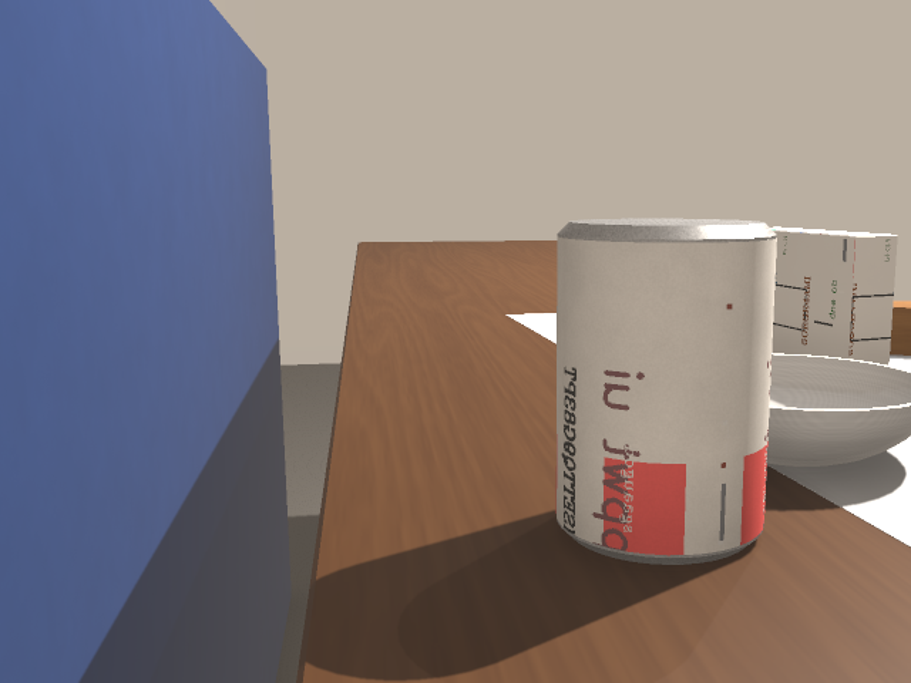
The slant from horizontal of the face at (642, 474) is 90°.
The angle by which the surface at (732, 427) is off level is 90°.
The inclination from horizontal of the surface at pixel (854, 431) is 63°.
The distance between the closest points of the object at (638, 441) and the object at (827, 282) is 0.264 meters.
